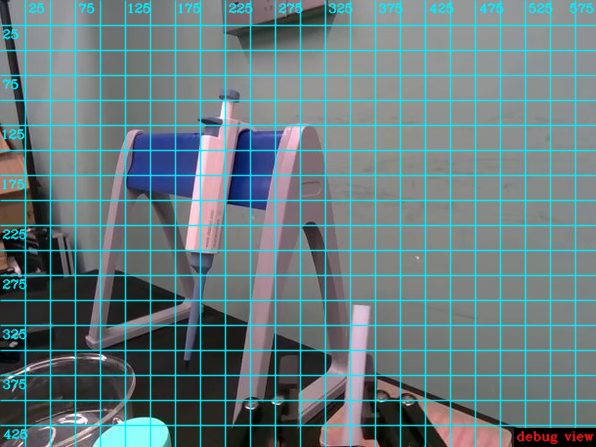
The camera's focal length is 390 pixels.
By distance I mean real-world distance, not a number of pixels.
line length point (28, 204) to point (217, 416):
158.6 cm.
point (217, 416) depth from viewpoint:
37.0 cm.
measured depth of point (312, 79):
74.0 cm.
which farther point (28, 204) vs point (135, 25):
Point (28, 204).
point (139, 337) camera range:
51.7 cm.
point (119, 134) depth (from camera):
119.8 cm.
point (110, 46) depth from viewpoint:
113.8 cm.
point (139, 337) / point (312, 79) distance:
54.1 cm.
